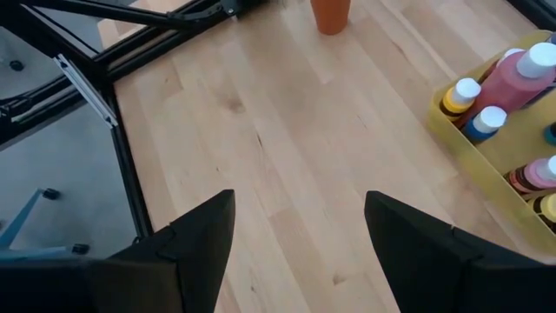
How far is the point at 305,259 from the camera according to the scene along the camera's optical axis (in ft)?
1.367

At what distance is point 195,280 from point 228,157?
43.1cm

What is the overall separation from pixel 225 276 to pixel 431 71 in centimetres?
46.8

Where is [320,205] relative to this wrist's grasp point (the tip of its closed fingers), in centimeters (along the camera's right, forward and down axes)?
(5.7, 32.6, 6.0)

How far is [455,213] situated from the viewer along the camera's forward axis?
39.3 cm

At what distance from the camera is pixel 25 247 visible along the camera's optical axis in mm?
1516

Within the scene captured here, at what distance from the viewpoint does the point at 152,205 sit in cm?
49.8

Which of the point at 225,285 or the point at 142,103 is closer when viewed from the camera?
the point at 225,285

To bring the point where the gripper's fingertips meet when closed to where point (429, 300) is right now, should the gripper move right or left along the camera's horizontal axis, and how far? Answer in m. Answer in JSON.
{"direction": "right", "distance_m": 0.028}

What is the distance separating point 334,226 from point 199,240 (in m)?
0.378

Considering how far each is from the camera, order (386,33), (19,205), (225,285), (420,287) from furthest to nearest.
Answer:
(19,205), (386,33), (225,285), (420,287)

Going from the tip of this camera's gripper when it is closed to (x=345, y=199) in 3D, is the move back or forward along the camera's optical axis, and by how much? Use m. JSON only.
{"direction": "forward", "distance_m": 0.321}

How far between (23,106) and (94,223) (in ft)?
3.463

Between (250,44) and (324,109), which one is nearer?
(324,109)

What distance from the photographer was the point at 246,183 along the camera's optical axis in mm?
472

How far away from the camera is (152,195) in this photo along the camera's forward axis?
0.504m

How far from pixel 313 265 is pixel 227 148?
0.240 meters

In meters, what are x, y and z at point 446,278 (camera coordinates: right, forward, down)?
(0.039, 0.063, 0.028)

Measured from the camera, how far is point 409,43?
48.6 cm

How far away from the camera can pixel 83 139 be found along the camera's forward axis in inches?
65.37

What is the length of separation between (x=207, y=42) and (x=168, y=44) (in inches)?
3.23

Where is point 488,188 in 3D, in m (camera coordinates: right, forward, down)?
(0.285, 0.376, 0.045)

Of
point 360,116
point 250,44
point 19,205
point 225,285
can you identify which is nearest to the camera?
point 225,285

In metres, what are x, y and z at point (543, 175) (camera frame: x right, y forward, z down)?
(0.294, 0.308, 0.023)

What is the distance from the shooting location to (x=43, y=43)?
477 millimetres

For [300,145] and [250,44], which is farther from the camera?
[250,44]

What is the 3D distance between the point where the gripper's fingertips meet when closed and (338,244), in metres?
0.334
